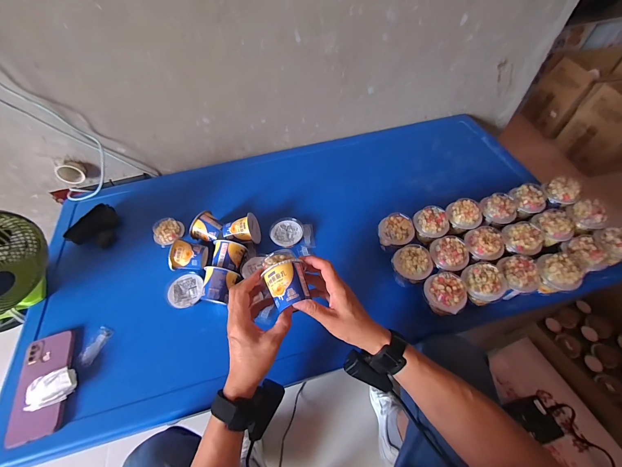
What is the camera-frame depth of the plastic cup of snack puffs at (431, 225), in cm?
58.0
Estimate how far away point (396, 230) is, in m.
0.538
